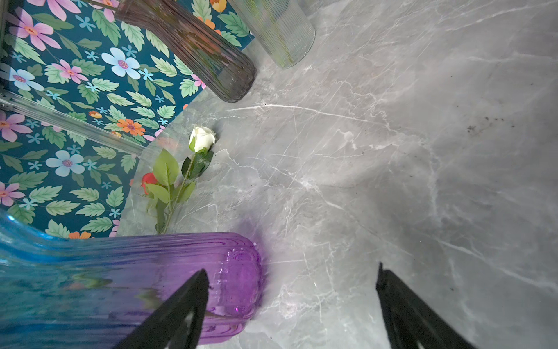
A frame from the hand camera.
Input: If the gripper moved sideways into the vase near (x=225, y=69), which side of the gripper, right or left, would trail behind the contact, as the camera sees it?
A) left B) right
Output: B
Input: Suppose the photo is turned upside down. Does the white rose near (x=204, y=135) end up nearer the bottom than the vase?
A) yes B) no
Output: B
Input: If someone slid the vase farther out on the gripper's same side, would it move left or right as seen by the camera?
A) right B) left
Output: B
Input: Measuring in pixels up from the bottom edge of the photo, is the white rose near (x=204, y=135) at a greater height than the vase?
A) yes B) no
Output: B
